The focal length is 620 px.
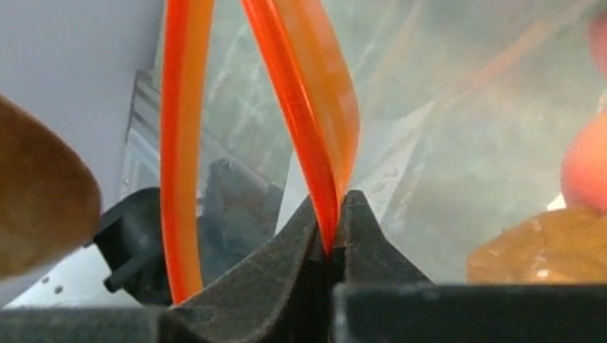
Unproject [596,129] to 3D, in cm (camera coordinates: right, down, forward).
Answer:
(13.5, -1.9, 27.0)

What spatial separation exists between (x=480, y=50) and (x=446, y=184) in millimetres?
94

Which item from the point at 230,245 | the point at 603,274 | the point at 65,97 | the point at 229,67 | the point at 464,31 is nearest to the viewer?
the point at 603,274

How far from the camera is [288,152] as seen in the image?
0.54 metres

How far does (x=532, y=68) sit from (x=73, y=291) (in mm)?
350

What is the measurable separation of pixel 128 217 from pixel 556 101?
31.5 cm

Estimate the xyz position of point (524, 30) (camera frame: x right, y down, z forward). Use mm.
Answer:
(134, -86, 358)

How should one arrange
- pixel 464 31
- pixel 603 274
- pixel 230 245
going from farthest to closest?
pixel 230 245 > pixel 464 31 > pixel 603 274

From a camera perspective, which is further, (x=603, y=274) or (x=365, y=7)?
(x=365, y=7)

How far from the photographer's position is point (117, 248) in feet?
1.53

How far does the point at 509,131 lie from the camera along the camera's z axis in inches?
14.67

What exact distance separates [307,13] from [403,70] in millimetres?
337

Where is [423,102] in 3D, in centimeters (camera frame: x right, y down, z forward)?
(8.4, -4.8, 42.4)

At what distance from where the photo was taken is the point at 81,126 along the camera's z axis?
0.73 metres

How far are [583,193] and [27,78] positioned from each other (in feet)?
1.91

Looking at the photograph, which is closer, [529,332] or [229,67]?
[529,332]

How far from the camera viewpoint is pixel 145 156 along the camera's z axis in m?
0.75

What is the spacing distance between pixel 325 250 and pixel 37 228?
0.09 meters

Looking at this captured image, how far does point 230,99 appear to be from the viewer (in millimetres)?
606

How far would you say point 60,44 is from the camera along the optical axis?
26.24 inches

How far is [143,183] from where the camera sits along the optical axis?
75.3 cm

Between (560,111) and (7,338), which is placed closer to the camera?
(7,338)

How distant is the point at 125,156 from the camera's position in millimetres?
786
